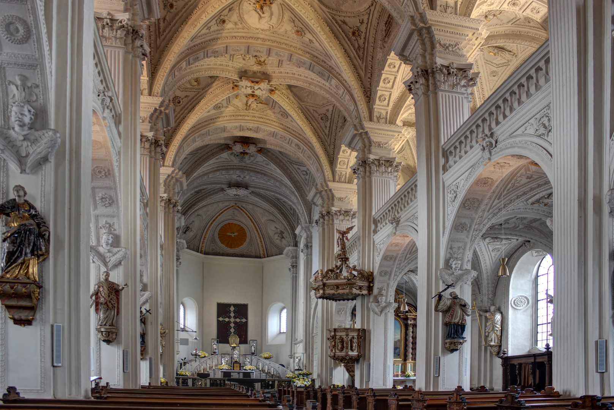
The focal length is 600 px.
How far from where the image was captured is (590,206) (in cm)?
701

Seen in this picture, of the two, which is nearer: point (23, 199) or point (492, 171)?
point (23, 199)

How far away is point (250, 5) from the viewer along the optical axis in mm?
17891

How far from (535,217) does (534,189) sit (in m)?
4.28

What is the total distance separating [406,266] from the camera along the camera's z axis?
1822 centimetres

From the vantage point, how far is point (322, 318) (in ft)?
76.3

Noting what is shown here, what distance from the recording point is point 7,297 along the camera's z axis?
604 centimetres

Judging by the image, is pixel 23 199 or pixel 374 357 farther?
pixel 374 357

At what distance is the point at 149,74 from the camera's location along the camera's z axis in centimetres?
1708

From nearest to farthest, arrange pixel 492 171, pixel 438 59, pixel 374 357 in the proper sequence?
1. pixel 492 171
2. pixel 438 59
3. pixel 374 357

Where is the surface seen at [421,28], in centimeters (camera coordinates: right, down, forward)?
(255, -395, 1345)

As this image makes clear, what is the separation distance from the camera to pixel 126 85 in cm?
1189

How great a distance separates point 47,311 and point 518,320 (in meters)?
17.3

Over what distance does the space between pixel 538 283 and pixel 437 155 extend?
31.0 ft

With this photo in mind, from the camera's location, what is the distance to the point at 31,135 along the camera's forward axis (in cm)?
634

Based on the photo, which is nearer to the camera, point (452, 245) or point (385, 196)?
point (452, 245)

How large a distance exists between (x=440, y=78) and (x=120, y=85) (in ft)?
22.5

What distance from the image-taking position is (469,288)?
40.7 ft

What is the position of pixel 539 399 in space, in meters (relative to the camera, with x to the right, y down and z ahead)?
(2.38, 1.99, 6.15)

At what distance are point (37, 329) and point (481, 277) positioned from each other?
671 inches

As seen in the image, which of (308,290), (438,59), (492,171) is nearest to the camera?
(492,171)

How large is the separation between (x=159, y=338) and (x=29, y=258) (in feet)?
39.5

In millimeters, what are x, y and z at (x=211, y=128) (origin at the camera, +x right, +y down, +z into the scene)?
(-3832, -3076, 24219)
